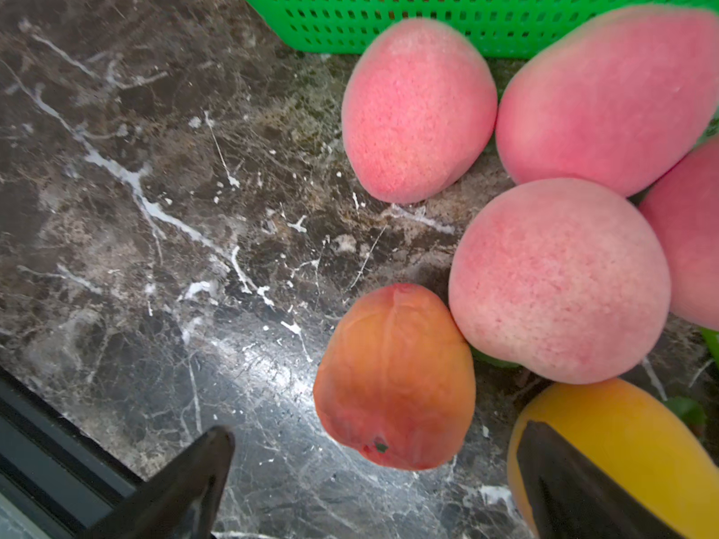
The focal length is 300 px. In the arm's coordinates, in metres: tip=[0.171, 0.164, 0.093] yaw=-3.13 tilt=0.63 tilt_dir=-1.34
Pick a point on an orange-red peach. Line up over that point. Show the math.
Orange-red peach: at (394, 378)
Going straight down, the gripper lands at: (387, 421)
Gap right in the image ~ 0.003 m
Gap up in the image ~ 0.015 m
Image right, in the arm's axes = (cos(yaw), sin(yaw)) = (cos(-3.13), sin(-3.13)) = (-1.000, -0.012)
Image up, in the arm's axes = (-sin(yaw), cos(yaw)) = (0.012, -1.000)
Move = gap right * image right + gap up * image up = 0.003 * (-1.000, -0.012) + 0.015 * (0.012, -1.000) = (-0.003, -0.015) m
New position = tip + move = (0.171, 0.164) + (-0.003, -0.015) = (0.168, 0.149) m
Length of the move = sqrt((-0.003)**2 + (-0.015)**2) = 0.015 m
Lined up to begin with (within 0.02 m)? 0.015 < 0.02, so yes
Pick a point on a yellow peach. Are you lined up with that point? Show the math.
Yellow peach: at (648, 434)
Going straight down, the gripper lands at: (387, 421)
Gap right in the image ~ 0.090 m
Gap up in the image ~ -0.001 m
Image right, in the arm's axes = (cos(yaw), sin(yaw)) = (cos(-3.13), sin(-3.13)) = (-1.000, -0.012)
Image up, in the arm's axes = (-sin(yaw), cos(yaw)) = (0.012, -1.000)
Move = gap right * image right + gap up * image up = 0.090 * (-1.000, -0.012) + (-0.001) * (0.012, -1.000) = (-0.090, 0.000) m
New position = tip + move = (0.171, 0.164) + (-0.090, 0.000) = (0.081, 0.164) m
Length of the move = sqrt((-0.090)**2 + 0.000**2) = 0.090 m
Lined up (within 0.02 m)? 0.090 >= 0.02, so no
